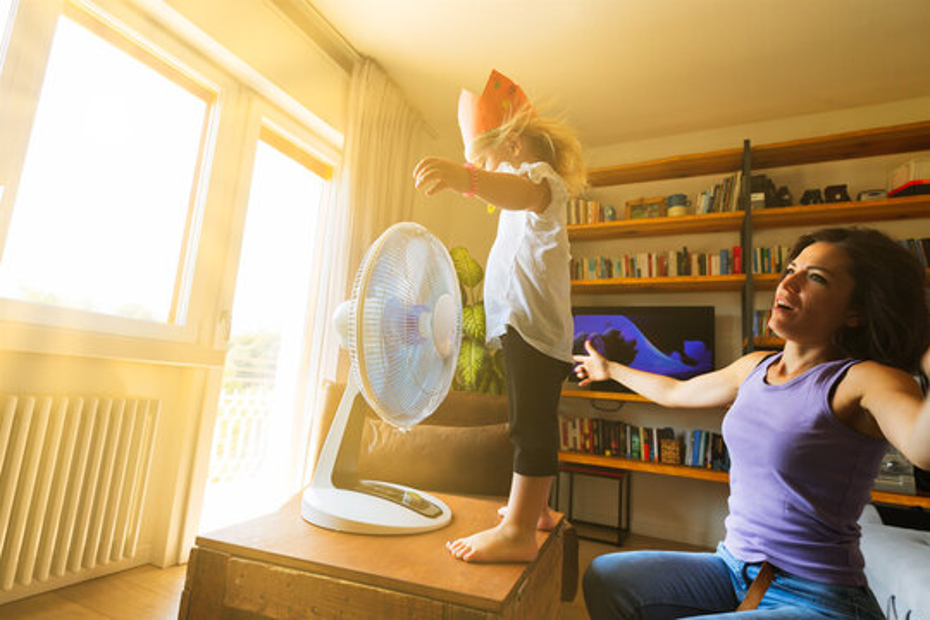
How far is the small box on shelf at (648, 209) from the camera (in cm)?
301.2
